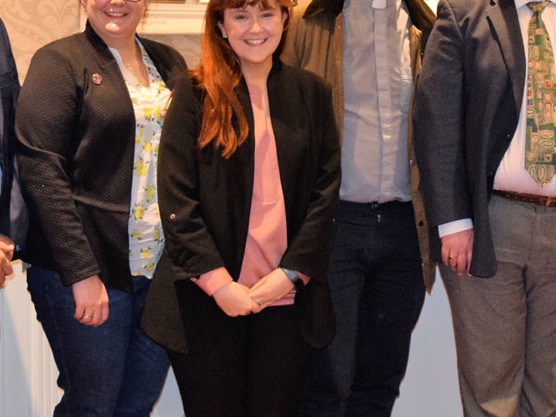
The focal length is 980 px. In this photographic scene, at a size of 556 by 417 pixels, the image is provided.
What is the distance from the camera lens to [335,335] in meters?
2.59

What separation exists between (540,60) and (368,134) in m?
0.50

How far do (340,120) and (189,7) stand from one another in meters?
0.85

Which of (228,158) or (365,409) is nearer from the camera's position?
(228,158)

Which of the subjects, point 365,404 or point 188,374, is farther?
point 365,404

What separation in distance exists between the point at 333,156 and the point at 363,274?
1.26 ft

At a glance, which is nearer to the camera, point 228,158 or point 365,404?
point 228,158

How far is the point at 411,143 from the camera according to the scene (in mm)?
2611

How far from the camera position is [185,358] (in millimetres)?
2334

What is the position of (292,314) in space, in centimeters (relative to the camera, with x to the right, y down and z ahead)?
(4, 26, 239)

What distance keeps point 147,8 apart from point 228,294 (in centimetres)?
86

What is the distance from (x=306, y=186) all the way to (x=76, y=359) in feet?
2.24

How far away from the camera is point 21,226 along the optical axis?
2.34 meters

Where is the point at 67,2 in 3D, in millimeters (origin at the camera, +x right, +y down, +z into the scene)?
(-605, -600, 2913)

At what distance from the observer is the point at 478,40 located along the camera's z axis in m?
2.46

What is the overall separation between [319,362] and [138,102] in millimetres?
827

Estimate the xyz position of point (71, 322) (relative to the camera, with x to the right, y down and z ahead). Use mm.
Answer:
(-485, 268, 2414)

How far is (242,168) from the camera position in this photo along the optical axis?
234cm

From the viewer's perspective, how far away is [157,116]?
96.9 inches

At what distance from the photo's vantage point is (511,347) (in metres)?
2.52

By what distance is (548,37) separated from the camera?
8.09 ft
